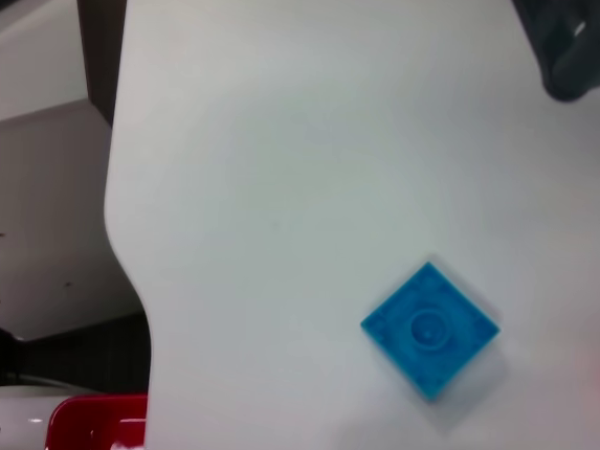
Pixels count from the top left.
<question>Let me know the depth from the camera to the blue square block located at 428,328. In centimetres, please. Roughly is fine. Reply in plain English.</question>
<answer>The blue square block located at 428,328 sits about 20 cm away.</answer>
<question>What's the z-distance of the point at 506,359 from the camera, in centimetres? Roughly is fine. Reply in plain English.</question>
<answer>That's 21 cm.</answer>
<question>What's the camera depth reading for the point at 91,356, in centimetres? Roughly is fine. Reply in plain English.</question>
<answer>It's roughly 100 cm from the lens.</answer>
